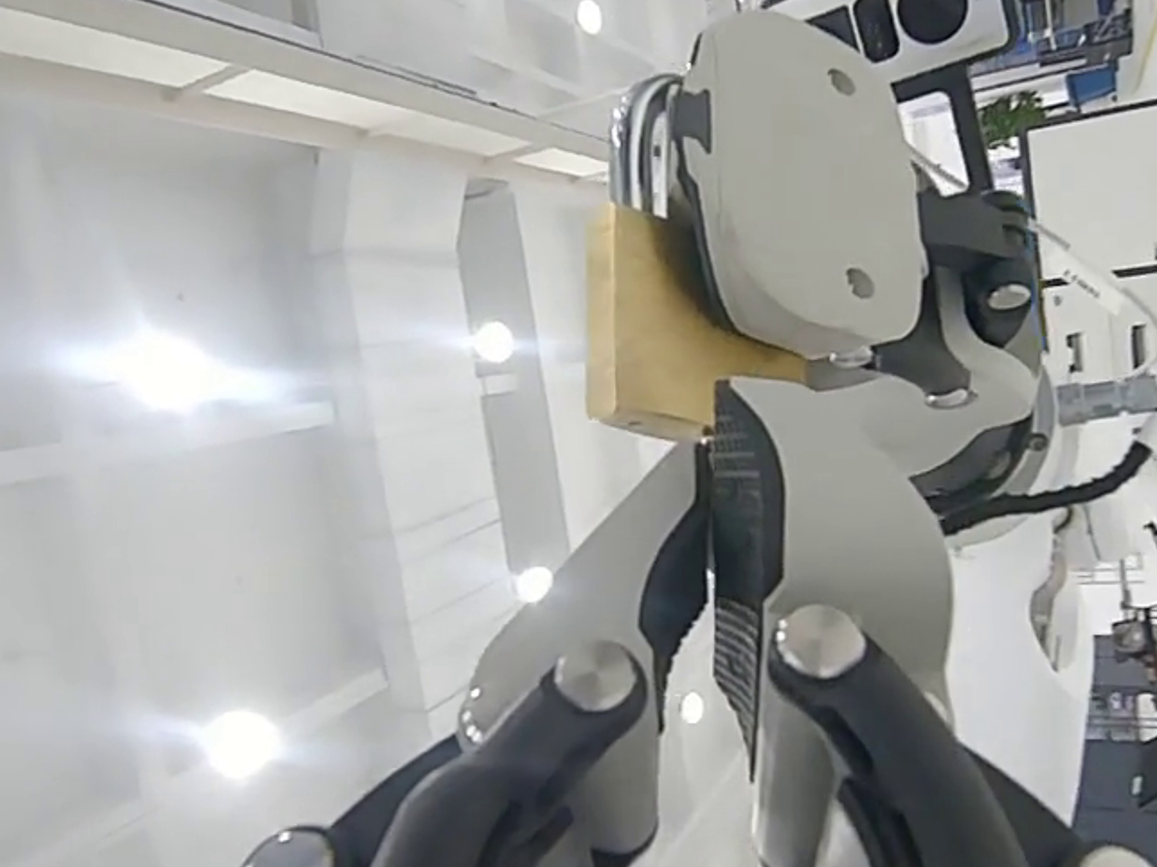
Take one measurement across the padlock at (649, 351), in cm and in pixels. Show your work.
Physical size ~ 3.0 cm
Edges: (590, 417), (696, 302)
Apparent size = sqrt((696 - 590)**2 + (417 - 302)**2) = 156 px
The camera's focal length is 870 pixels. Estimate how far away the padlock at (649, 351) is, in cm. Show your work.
Distance = focal length * physical size / apparent size = 870 * 3.0 / 156 = 16.7 cm
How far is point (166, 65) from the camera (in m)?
2.898
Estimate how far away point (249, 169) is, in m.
3.613
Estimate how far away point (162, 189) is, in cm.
329.9
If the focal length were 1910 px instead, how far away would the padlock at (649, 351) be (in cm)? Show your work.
Distance = focal length * physical size / apparent size = 1910 * 3.0 / 156 = 36.7 cm
